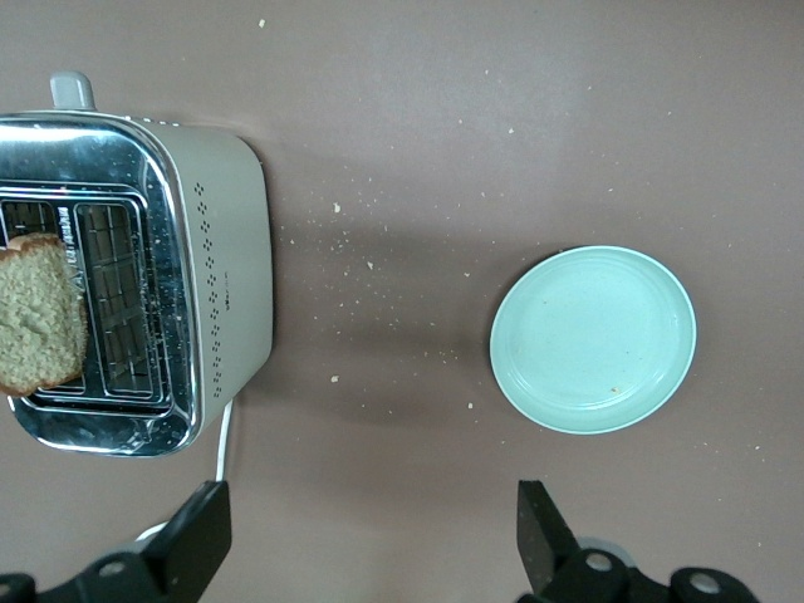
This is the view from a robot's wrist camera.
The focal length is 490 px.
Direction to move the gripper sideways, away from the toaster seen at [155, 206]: right.
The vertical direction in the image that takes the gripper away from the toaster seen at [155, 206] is down.
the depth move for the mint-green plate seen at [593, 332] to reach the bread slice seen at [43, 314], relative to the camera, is closer
